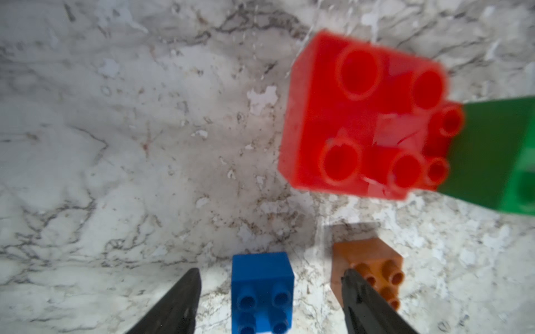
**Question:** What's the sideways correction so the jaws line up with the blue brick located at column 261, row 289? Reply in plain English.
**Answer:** The horizontal offset in the image from the tool tip to the blue brick located at column 261, row 289 is 0.004 m left.

